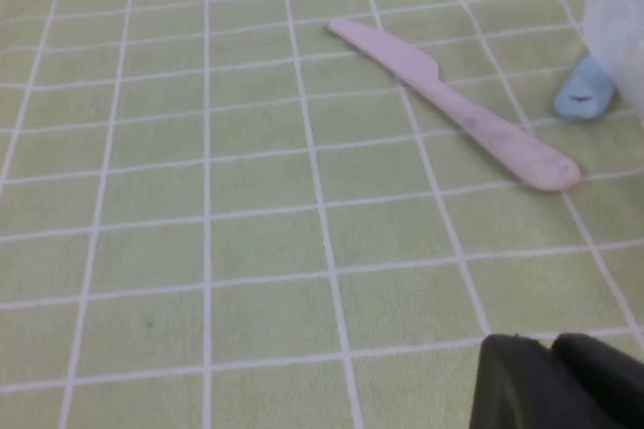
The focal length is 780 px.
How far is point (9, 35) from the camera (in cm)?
48.7
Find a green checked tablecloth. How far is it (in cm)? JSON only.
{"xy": [154, 233], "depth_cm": 33.3}
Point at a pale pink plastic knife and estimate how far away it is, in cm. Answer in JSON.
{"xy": [450, 102], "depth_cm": 37.1}
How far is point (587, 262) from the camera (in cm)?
29.2
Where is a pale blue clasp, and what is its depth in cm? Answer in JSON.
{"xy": [582, 89], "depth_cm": 35.5}
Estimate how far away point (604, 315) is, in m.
0.274
